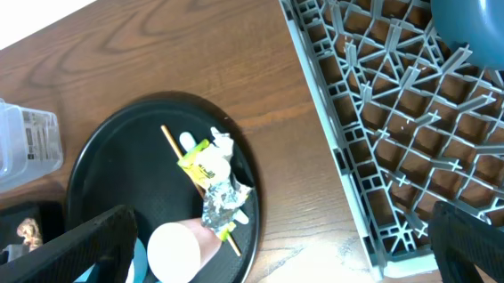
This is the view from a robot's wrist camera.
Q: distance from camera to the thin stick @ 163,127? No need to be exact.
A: Around 0.48 m
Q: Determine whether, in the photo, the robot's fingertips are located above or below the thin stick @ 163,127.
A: Below
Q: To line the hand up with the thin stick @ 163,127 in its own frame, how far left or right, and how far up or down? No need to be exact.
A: Left by 0.20 m, then down by 0.14 m
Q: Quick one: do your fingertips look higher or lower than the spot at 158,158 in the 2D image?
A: Lower
